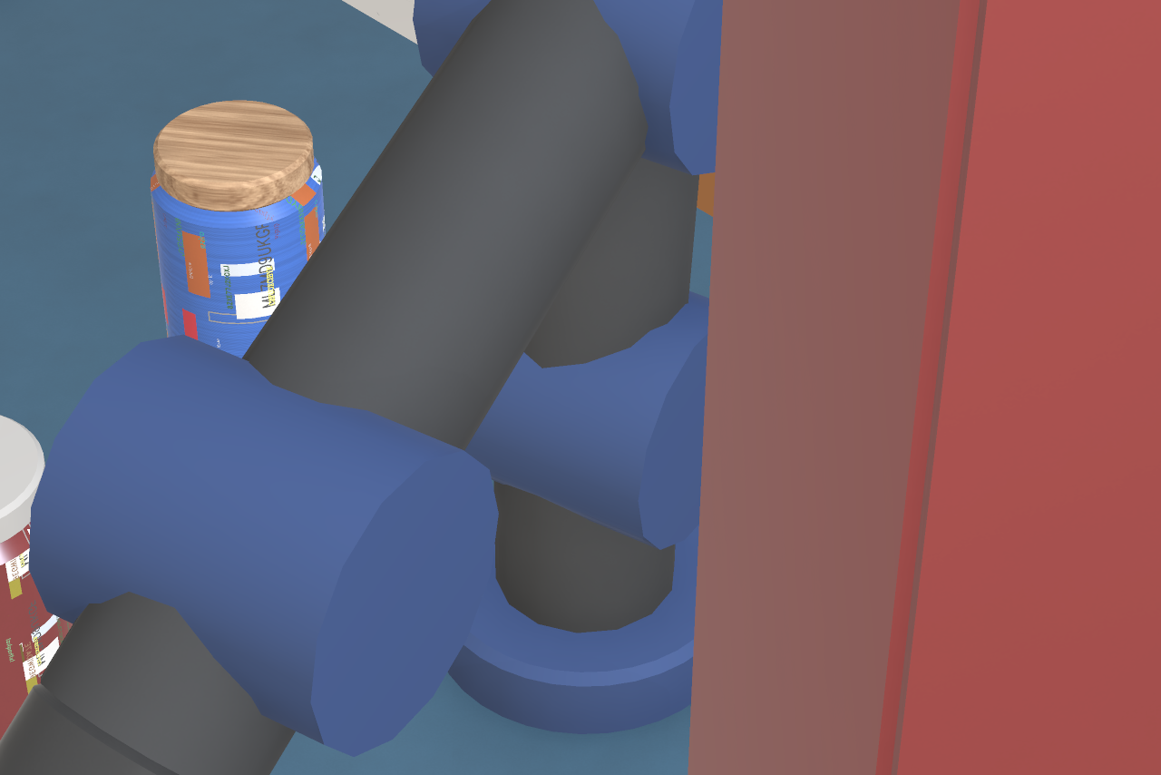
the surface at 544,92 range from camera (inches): 34.4
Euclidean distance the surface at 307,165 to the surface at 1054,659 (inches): 25.3
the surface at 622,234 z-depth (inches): 37.9
